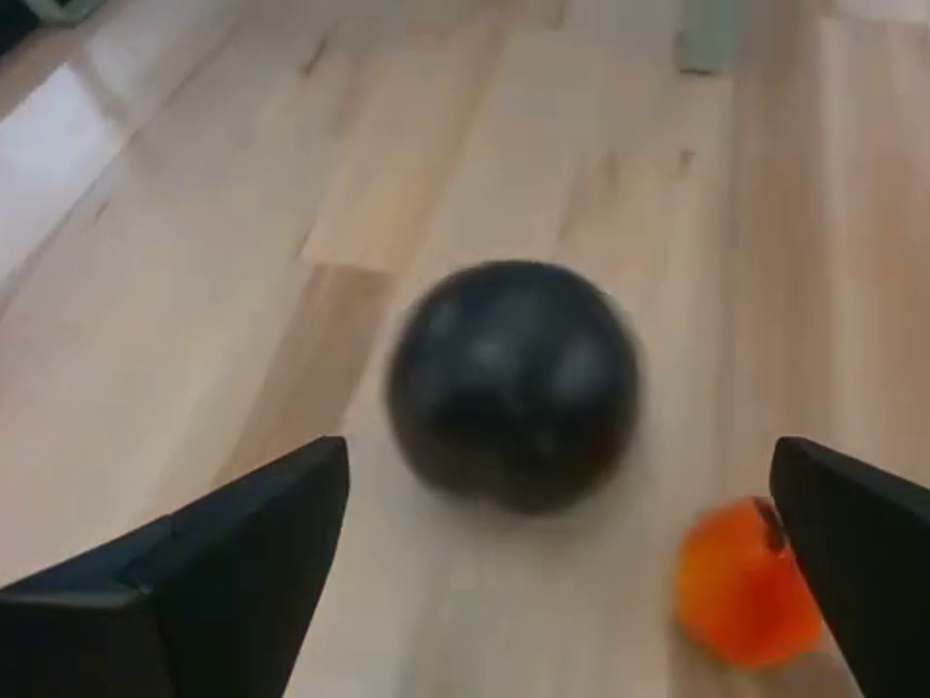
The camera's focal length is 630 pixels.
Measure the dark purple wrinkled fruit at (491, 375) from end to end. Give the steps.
True size ~ 5.3 cm
Edge pixels: (396, 349), (633, 415)
Apparent size = sqrt((633 - 396)**2 + (415 - 349)**2) = 246 px
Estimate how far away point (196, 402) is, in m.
0.175
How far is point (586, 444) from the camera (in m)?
0.127
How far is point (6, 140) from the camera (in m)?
0.247
